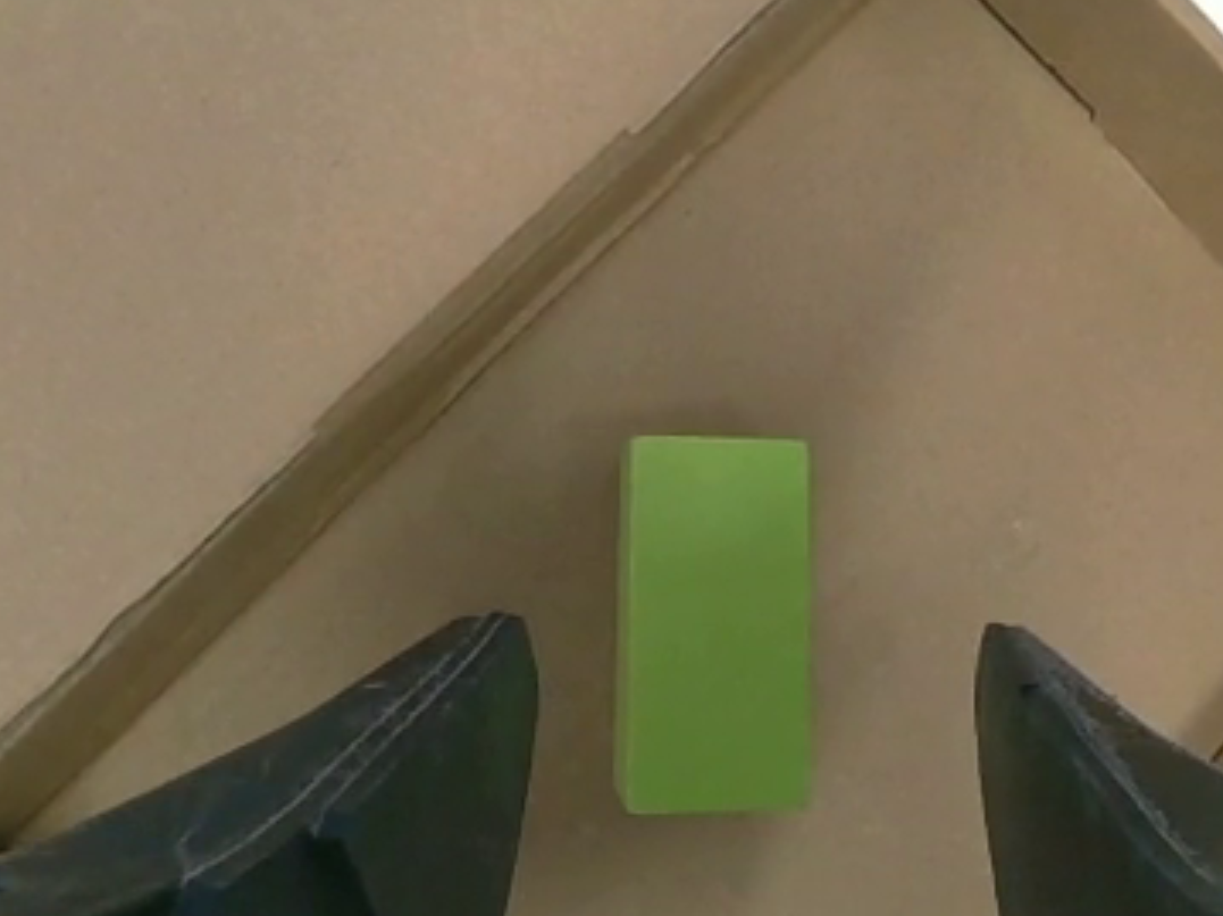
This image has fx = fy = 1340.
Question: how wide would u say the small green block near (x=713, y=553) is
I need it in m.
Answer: Something like 0.025 m.

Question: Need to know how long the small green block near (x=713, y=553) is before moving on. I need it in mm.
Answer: It measures roughly 49 mm.

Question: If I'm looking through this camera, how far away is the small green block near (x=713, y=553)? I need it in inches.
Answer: It's 7.0 in away.

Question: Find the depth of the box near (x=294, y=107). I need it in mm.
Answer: 168 mm.

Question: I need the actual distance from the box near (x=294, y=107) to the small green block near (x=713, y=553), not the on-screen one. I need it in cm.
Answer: I get 7.8 cm.

